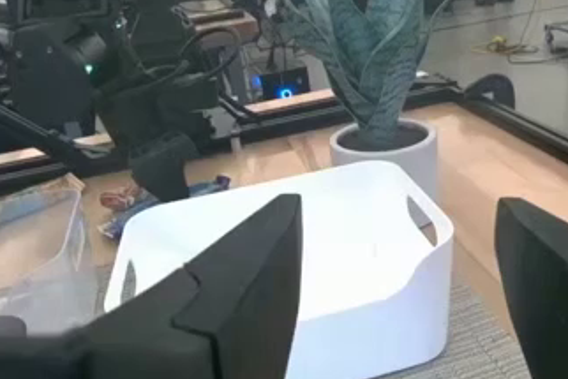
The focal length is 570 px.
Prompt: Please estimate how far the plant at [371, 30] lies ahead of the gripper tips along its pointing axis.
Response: 15.4 inches or so.

